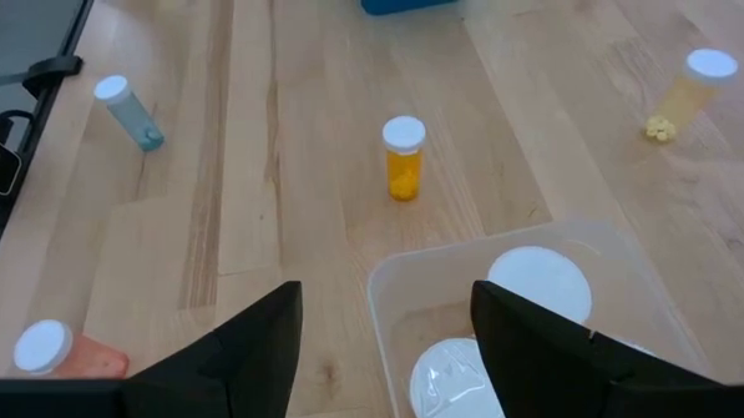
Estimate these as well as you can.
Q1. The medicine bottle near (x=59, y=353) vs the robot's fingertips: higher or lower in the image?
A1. Lower

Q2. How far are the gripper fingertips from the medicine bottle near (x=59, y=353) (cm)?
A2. About 18.5 cm

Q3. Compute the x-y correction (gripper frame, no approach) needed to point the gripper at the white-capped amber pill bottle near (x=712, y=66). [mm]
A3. 211 mm to the right / 61 mm up

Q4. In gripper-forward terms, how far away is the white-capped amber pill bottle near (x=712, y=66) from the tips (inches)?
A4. About 6.6 in

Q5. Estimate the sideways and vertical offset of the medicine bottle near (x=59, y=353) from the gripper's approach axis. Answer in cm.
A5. 15.5 cm to the left / 7.4 cm down

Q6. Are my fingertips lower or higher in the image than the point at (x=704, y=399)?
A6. Higher

